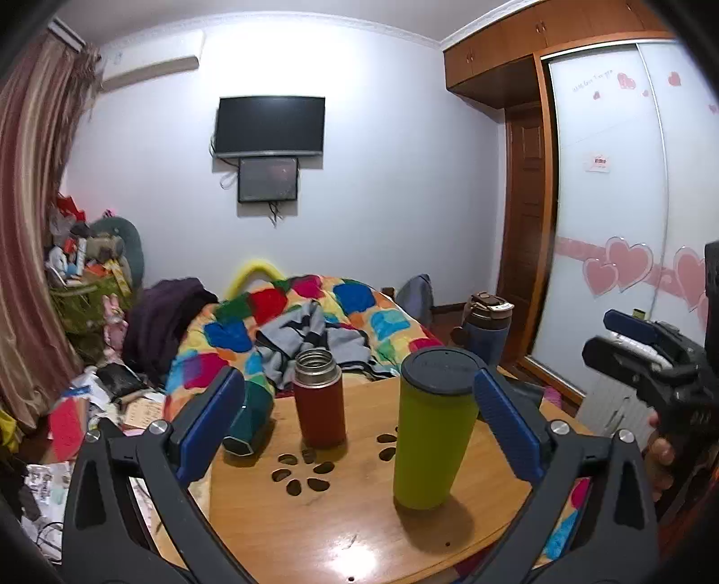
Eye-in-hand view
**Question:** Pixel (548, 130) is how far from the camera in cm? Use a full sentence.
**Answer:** The distance from the camera to pixel (548, 130) is 112 cm.

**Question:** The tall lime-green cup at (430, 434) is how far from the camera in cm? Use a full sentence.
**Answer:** The distance from the camera to the tall lime-green cup at (430, 434) is 18 cm.

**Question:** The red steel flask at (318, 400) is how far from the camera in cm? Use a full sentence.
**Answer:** The distance from the camera to the red steel flask at (318, 400) is 29 cm.

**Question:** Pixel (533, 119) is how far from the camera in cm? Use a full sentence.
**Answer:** The distance from the camera to pixel (533, 119) is 177 cm.

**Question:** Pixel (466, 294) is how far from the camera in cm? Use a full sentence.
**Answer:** The distance from the camera to pixel (466, 294) is 258 cm.

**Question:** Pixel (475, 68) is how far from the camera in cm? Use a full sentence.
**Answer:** The distance from the camera to pixel (475, 68) is 150 cm.

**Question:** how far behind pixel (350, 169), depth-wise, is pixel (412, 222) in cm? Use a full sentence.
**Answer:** Pixel (412, 222) sits deeper in the scene than pixel (350, 169), by 29 cm.

